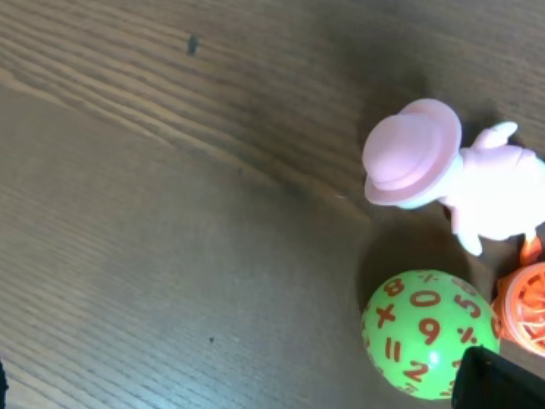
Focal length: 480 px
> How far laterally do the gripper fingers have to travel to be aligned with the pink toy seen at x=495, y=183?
6.0 in to the right
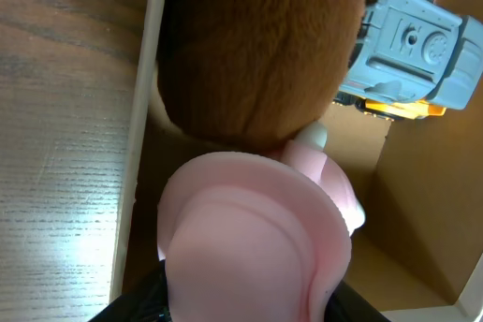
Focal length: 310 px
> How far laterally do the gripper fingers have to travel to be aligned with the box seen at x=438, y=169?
4.9 in to the right
